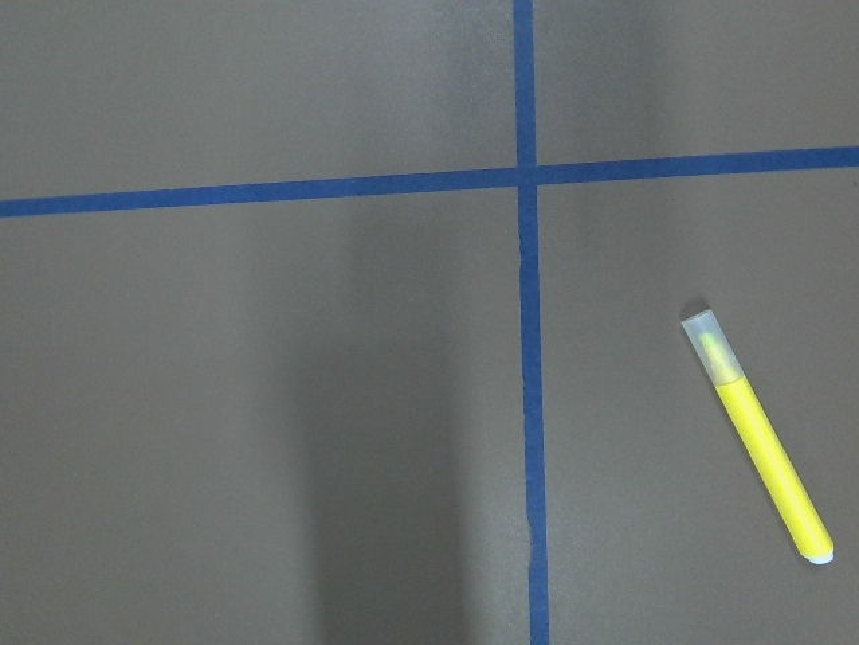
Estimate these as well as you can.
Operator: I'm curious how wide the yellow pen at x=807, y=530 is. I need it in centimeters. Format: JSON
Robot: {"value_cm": 1.5}
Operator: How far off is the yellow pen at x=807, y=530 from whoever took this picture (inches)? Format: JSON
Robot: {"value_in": 11.9}
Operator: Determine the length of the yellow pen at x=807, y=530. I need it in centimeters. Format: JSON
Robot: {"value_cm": 13.5}
